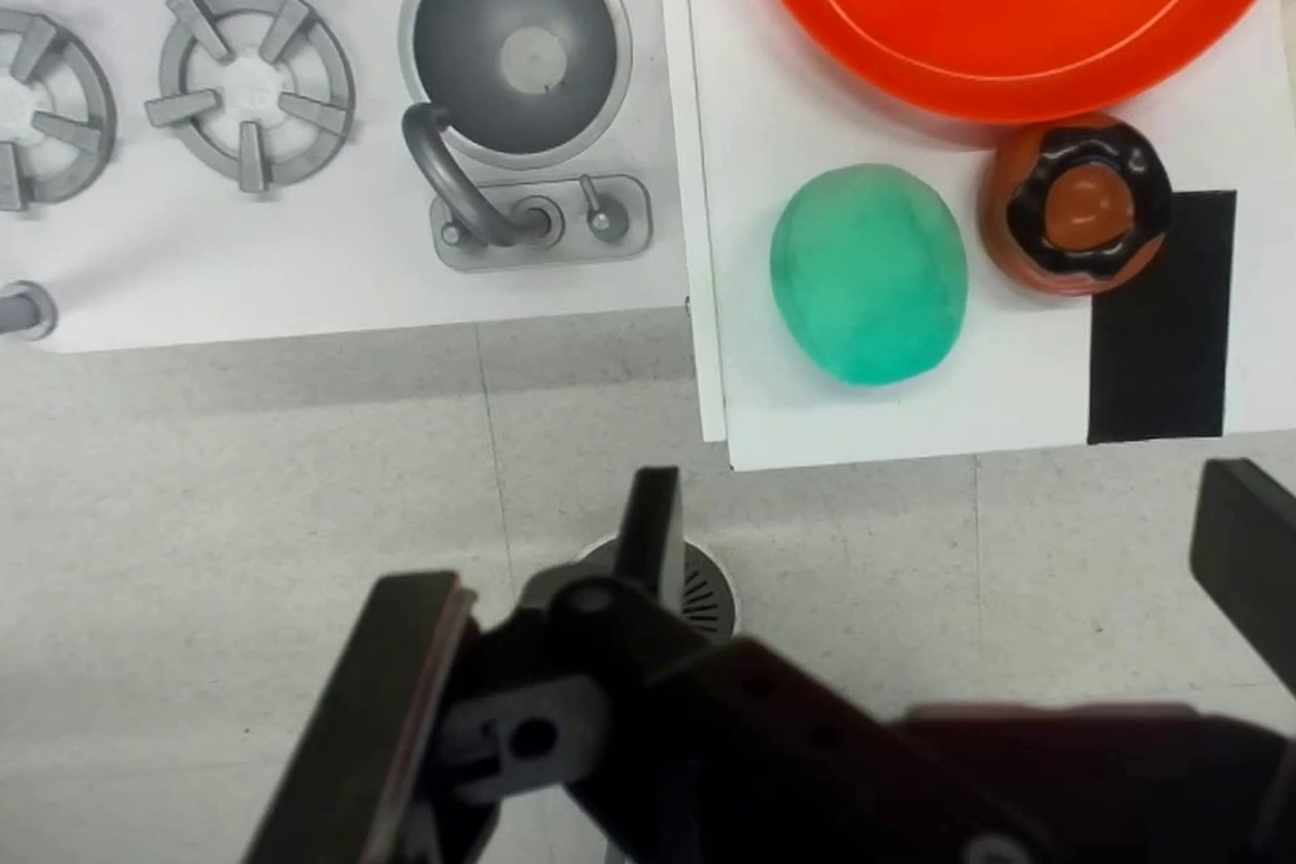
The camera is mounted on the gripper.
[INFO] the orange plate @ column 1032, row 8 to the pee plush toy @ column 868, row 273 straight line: 11.0 cm
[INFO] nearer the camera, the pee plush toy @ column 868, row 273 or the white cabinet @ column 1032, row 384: The pee plush toy
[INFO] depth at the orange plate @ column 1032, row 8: 30.9 cm
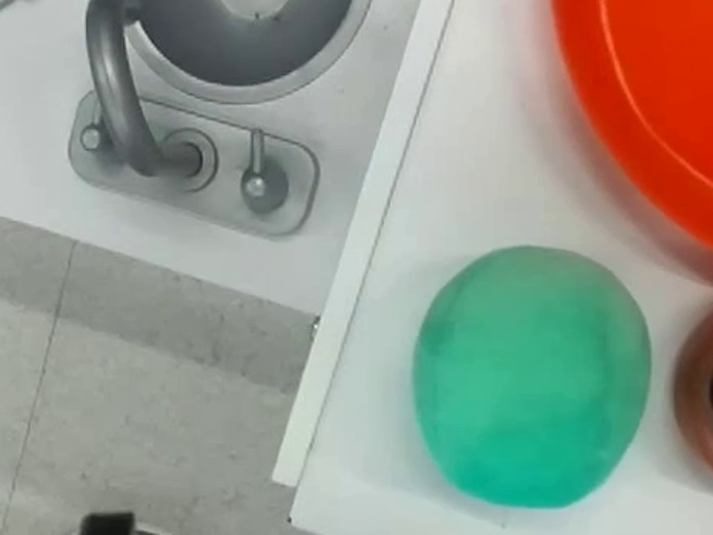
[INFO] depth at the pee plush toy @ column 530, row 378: 27.8 cm
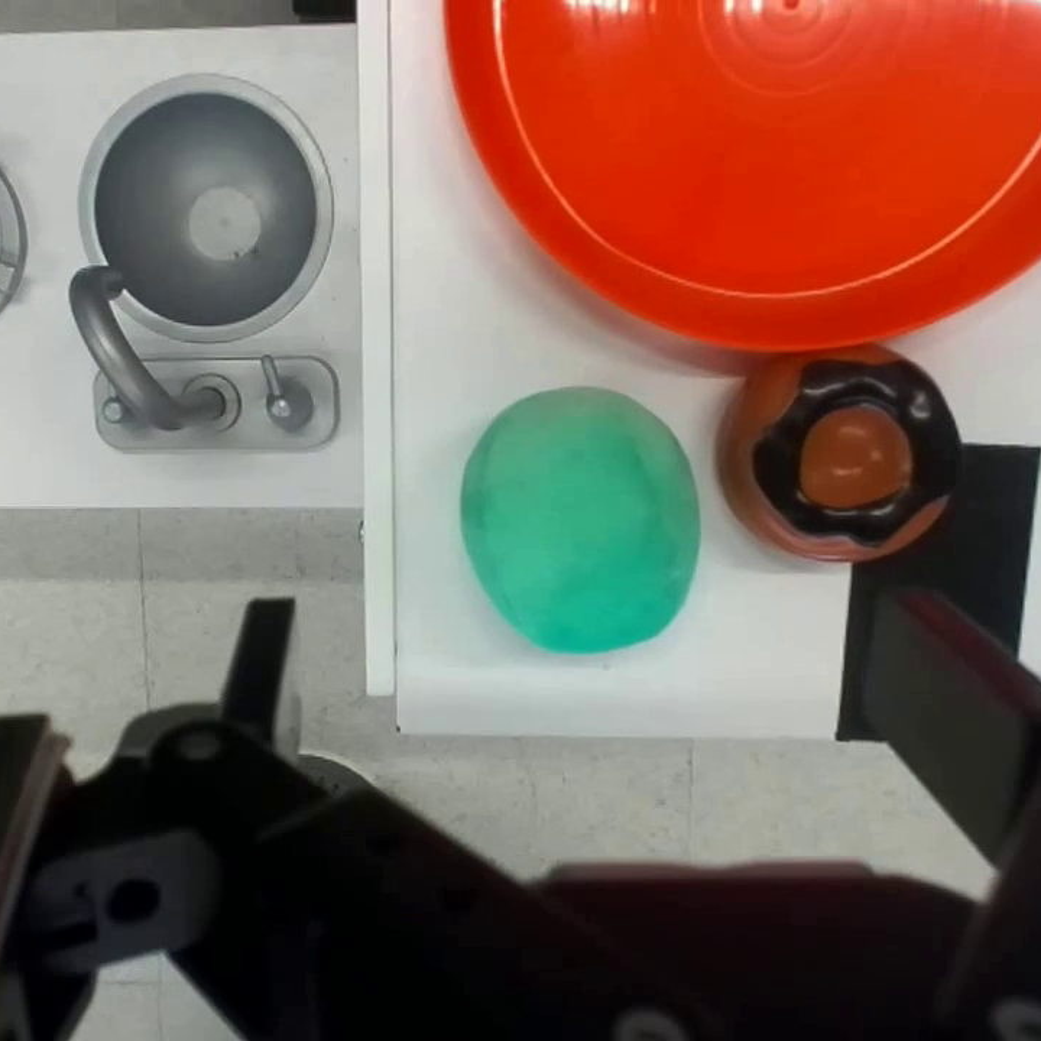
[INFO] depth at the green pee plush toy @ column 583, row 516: 25.6 cm
